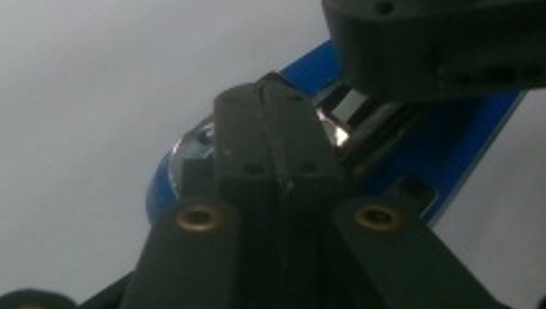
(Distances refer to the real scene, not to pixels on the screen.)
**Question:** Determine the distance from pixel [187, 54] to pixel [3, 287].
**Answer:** about 86mm

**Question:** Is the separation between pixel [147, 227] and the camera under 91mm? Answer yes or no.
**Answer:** no

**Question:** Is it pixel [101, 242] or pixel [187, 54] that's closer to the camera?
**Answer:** pixel [101, 242]

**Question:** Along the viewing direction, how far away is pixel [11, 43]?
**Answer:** about 159mm

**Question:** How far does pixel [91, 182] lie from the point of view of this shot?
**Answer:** about 138mm

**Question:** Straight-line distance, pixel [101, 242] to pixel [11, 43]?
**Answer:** about 74mm

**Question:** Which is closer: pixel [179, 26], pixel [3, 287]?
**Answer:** pixel [3, 287]

